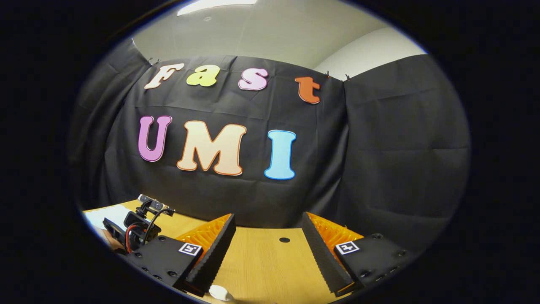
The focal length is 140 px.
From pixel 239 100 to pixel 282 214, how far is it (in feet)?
2.745

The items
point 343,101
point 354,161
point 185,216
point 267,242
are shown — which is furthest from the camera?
point 343,101

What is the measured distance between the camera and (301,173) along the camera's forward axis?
2.558 ft

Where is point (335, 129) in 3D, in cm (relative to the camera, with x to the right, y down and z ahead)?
(46.2, -20.8, 87.3)

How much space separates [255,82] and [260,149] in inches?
21.04

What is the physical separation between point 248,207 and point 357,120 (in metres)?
1.005

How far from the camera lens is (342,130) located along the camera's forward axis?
90.5 centimetres

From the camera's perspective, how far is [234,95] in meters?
0.771

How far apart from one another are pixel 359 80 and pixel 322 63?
145.6 cm

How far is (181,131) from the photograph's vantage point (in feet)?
2.156

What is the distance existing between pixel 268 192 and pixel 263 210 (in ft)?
0.422

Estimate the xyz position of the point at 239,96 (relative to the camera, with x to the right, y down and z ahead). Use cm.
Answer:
(-19.5, -42.5, 77.8)

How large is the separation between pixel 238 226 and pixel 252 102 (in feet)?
2.871

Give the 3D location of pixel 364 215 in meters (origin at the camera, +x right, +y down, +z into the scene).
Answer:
(0.569, 0.408, 0.599)

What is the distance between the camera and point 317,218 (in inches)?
5.17

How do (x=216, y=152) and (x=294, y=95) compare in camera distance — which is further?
(x=294, y=95)

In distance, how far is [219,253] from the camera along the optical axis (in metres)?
0.079

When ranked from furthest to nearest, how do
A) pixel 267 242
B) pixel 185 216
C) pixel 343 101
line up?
1. pixel 343 101
2. pixel 185 216
3. pixel 267 242

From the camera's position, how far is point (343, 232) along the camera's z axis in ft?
0.303

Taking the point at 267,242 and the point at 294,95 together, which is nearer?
the point at 267,242

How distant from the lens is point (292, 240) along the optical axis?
1.976 feet

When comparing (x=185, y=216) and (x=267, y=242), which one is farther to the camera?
(x=185, y=216)

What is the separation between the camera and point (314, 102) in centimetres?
87.8
